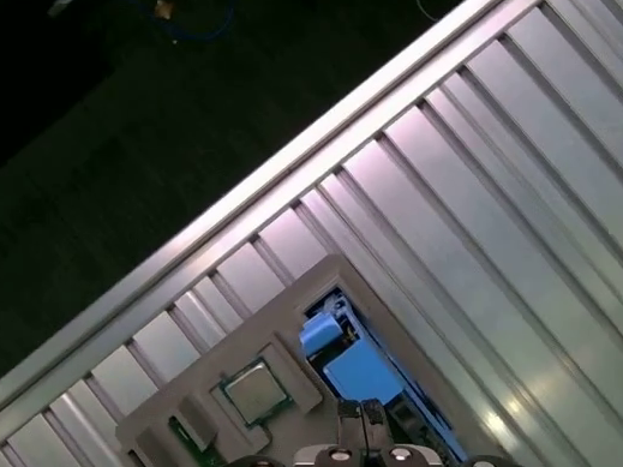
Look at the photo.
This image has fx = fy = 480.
- How far does the spot at 306,132 sit from the disk at pixel 360,367? Give it in meters.
- 0.207 m.
- Camera-to-disk at pixel 360,367 range? Give it in meters.
- 0.188 m.
- How far are the spot at 161,165 and the spot at 246,115 from each other? Give it in meters.
- 0.241 m.
- Could you check if the spot at 353,100 is closer to the camera than 0.2 m? Reply YES or NO.
- NO.
- How far off is the spot at 349,112 from whoever took this picture? Give it in meters.
- 0.347 m.
- Depth of the spot at 246,115 from the viewer? Give it in meters.
- 1.162 m.
